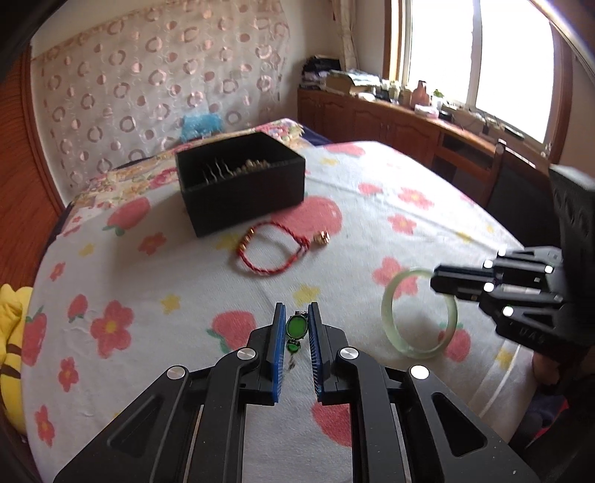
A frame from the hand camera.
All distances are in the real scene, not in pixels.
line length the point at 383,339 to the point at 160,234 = 246 mm
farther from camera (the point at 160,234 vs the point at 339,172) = the point at 339,172
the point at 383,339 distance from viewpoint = 150 mm
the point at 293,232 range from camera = 228 mm
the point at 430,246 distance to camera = 217 mm
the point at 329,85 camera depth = 1531 mm
